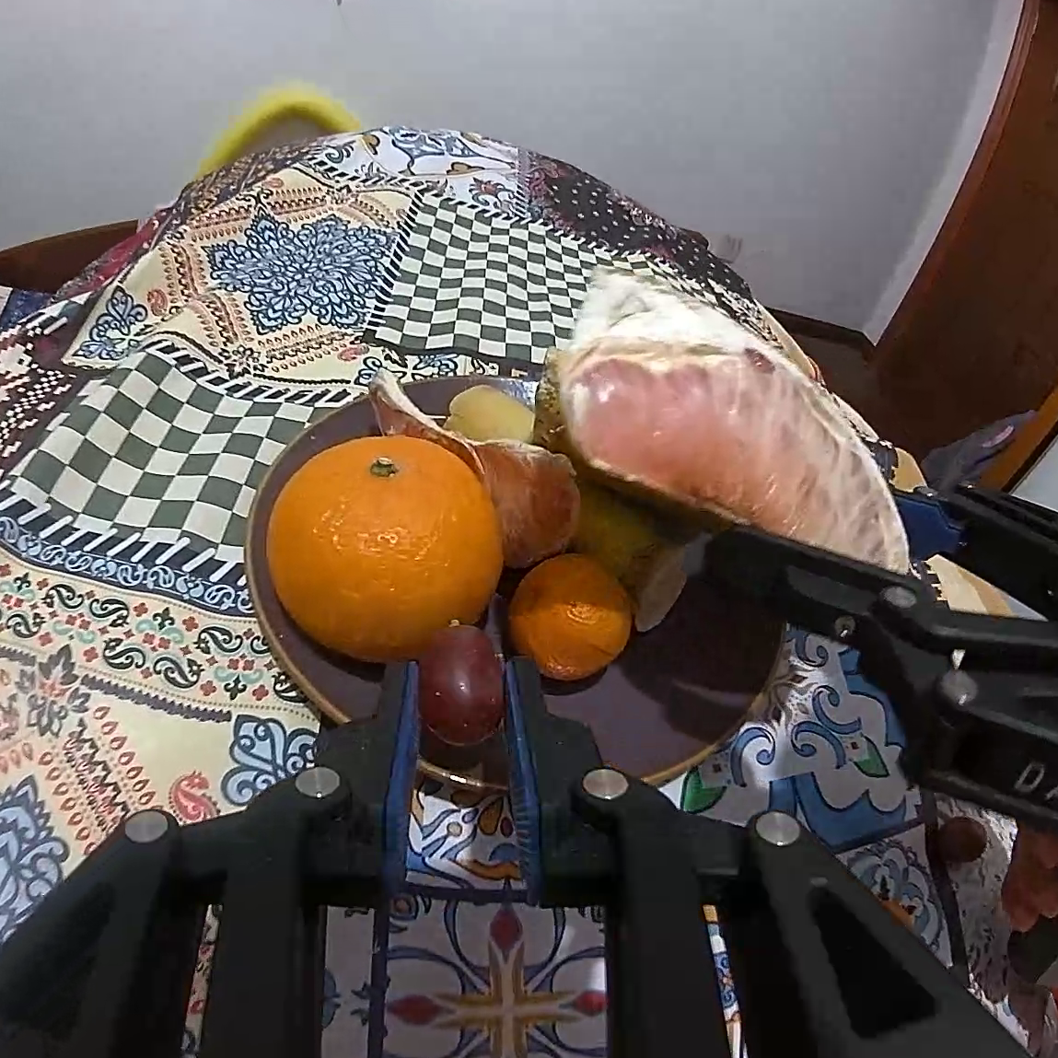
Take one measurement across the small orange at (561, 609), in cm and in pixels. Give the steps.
Actual span ≈ 3.4 cm
Edges: (526, 574), (611, 660)
Apparent span = √((611 - 526)² + (660 - 574)²) = 121 px
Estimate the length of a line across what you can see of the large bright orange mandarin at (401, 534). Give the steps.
Actual span ≈ 6.2 cm
Edges: (283, 604), (483, 486)
Apparent span = √((483 - 283)² + (604 - 486)²) = 232 px
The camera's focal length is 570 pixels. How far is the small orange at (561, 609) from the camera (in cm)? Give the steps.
Distance = focal length · actual span / apparent span = 570 · 3.4 / 121 = 16.0 cm
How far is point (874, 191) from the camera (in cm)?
123.7
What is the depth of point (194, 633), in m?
0.157
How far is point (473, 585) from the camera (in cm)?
14.5
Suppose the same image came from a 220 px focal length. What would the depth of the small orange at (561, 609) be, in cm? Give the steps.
Distance = focal length · actual span / apparent span = 220 · 3.4 / 121 = 6.2 cm
